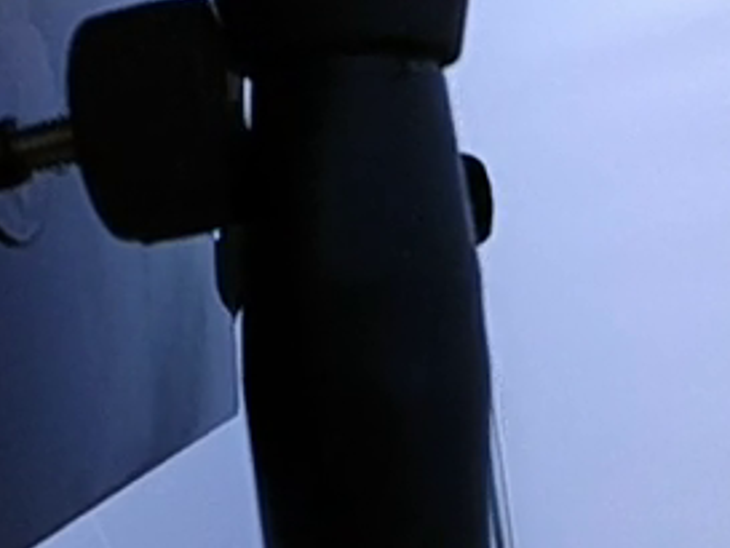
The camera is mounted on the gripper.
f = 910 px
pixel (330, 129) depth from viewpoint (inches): 3
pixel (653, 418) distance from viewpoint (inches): 25
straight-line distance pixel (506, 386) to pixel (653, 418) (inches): 7
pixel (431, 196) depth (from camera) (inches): 3
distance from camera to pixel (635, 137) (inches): 25
